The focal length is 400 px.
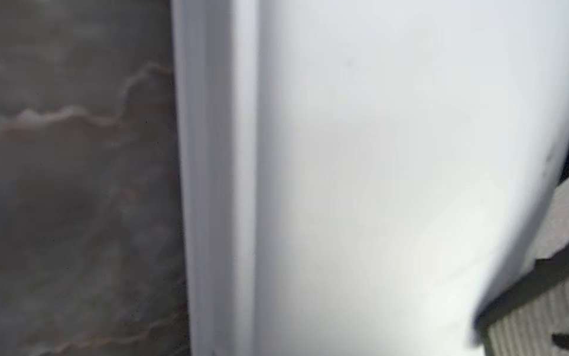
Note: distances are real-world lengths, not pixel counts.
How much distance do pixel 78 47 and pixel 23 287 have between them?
0.117ft

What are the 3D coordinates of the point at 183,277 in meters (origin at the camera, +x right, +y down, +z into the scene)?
(-0.020, 0.019, 0.080)

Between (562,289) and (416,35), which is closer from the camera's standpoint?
(416,35)

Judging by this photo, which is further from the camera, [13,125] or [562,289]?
[562,289]

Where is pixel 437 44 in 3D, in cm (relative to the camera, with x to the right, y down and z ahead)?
(2.3, -1.8, 6.0)

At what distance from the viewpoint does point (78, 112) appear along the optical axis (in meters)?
0.063

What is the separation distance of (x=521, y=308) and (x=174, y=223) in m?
0.078

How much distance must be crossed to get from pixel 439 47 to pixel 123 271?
64mm

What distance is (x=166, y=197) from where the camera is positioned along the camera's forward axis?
0.074 meters

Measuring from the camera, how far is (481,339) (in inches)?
4.08

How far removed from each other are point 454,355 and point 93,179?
0.093m

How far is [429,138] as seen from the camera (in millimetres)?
66

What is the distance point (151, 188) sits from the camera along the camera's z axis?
7.2cm

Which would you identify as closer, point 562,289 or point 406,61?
point 406,61

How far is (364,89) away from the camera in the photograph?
58 mm

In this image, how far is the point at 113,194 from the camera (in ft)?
0.226

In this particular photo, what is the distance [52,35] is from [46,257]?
0.031 m

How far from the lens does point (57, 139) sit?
0.062 m

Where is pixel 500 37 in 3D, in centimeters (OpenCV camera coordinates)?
(3.6, -2.1, 6.6)

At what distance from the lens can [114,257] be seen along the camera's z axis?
2.81 inches

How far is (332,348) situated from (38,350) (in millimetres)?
53
